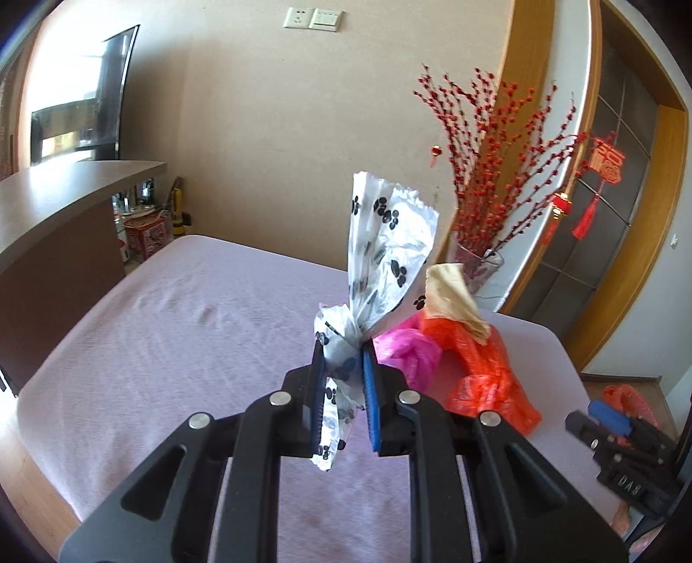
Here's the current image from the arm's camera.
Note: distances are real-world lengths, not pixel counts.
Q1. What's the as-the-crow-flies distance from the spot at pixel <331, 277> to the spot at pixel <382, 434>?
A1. They're about 30.9cm apart.

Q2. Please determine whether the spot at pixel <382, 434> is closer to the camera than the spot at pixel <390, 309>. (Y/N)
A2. Y

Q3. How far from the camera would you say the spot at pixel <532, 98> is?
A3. Roughly 52.3cm from the viewpoint.

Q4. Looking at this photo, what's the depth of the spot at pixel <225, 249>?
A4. It's about 36.4cm away.

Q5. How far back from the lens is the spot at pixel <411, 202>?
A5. 9.4cm.

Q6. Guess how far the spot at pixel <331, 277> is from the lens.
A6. It's about 36.8cm away.

